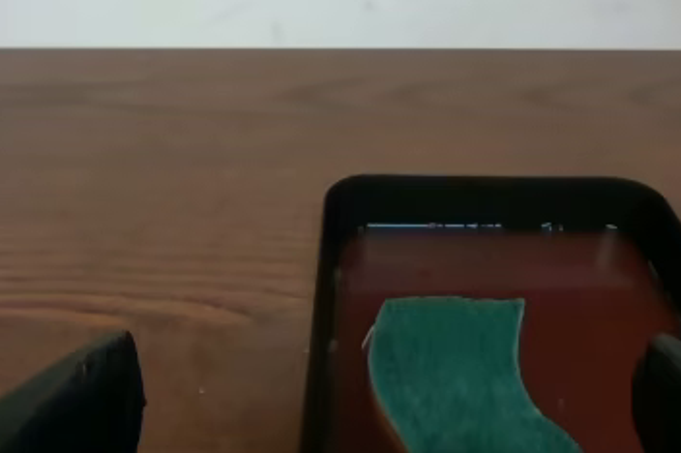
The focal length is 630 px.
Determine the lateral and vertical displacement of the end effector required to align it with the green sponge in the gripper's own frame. Correction is 3.7 cm to the right and 14.1 cm down.
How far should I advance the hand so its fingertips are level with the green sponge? Estimated 9.8 cm.
